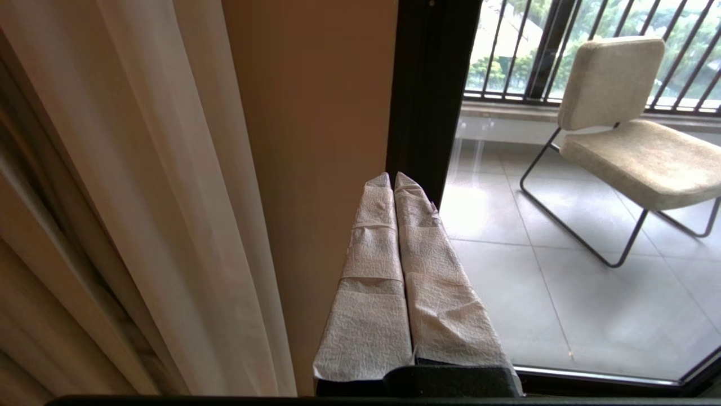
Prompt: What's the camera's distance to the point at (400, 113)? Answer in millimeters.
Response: 640 millimetres

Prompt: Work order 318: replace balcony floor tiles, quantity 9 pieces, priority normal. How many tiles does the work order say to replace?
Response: The work order says to replace 9 pieces.

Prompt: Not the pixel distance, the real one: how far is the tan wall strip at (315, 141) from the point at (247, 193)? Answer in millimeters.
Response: 137 millimetres

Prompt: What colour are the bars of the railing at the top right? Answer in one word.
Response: Black

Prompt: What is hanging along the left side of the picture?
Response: It is a long, pleated curtain.

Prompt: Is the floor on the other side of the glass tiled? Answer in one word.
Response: Yes

